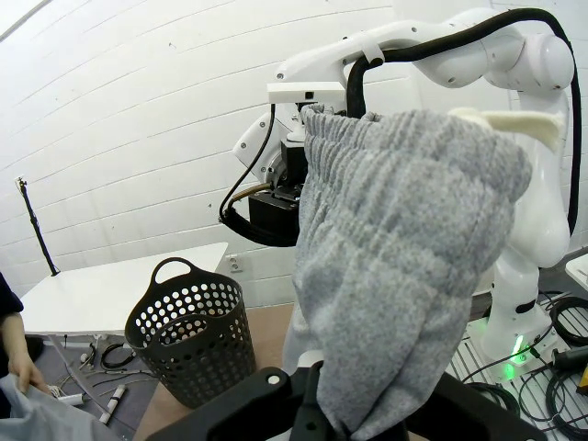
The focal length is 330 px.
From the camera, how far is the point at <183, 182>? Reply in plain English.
Roughly 1.67 metres.
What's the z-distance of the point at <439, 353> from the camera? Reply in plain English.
Somewhere near 0.07 metres.
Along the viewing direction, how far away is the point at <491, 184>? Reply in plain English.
Its depth is about 0.06 metres.
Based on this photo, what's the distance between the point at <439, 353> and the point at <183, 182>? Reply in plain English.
~1.74 metres
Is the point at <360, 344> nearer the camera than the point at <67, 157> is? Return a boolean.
True
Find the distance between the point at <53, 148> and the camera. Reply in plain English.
The depth is 1.60 metres.
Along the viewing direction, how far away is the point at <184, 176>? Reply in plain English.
It's about 1.67 metres away.
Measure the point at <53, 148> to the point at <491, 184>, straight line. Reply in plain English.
They're about 2.20 metres apart.
